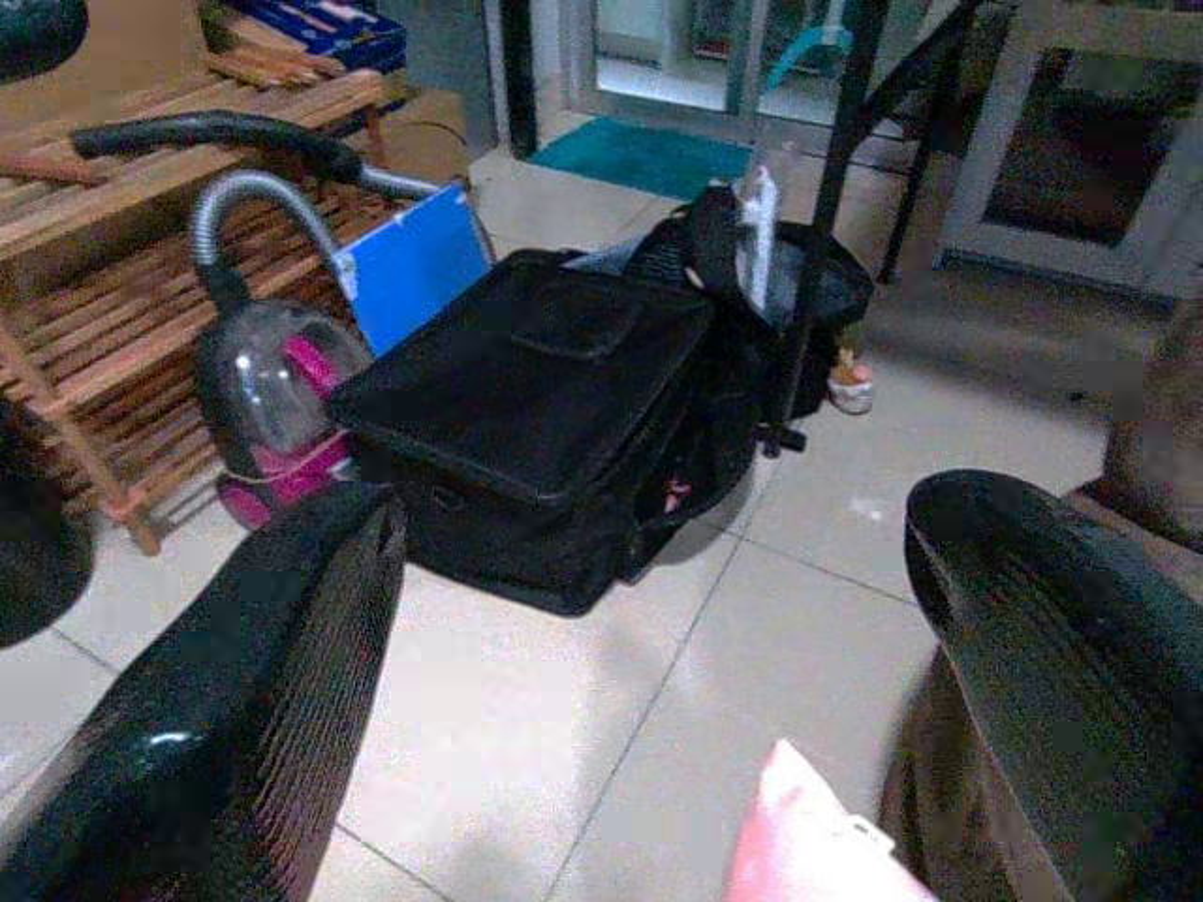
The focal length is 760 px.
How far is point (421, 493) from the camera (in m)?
0.934
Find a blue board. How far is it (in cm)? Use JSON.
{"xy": [416, 262], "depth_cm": 118.1}
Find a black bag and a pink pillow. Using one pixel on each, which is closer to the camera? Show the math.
Black bag: pixel (549, 431), depth ~ 90.5 cm
Pink pillow: pixel (809, 850), depth ~ 48.4 cm
Depths: 48.4 < 90.5
Closer to the camera: pink pillow
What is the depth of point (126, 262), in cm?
109.2
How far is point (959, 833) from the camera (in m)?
0.500
